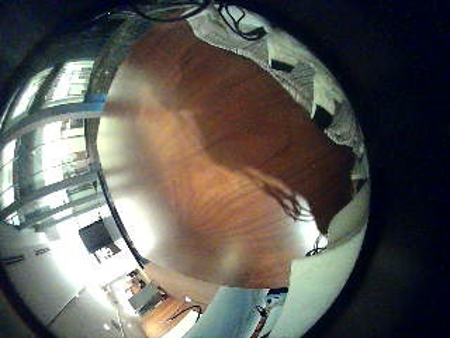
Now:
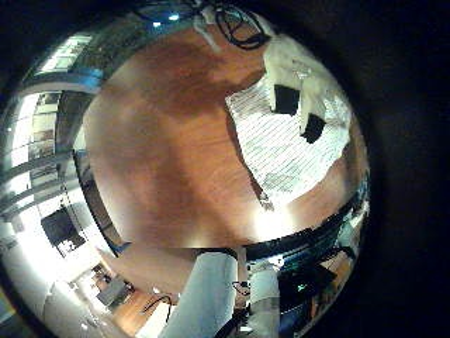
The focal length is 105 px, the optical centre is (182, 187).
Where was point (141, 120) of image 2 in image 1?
[128, 141]
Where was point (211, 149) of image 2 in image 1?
[194, 163]
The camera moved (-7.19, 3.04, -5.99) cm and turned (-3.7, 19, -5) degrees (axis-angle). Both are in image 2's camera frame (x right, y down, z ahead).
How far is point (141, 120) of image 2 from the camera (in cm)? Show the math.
Same point in image 1: (128, 141)
Lens distortion: too large to triangulate
Estimated depth ≈ 20.5 cm
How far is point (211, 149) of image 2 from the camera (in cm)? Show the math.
Same point in image 1: (194, 163)
Lens distortion: small
With the camera's turn undone = (194, 163) rotated by (3.7, -19, 5) degrees = (161, 155)
Shift in x = 161 - 211 = -50 px
Pixels from centre = 161 - 182 = -21 px
Depth = (focal length * move right - pixels from centre * move ahead) / shift = (105 * (-7.19) - (-21) * (-5.99)) / (-50) = (-754.95 - 125.79) / (-50) = -880.74 / (-50) = 17.6 cm
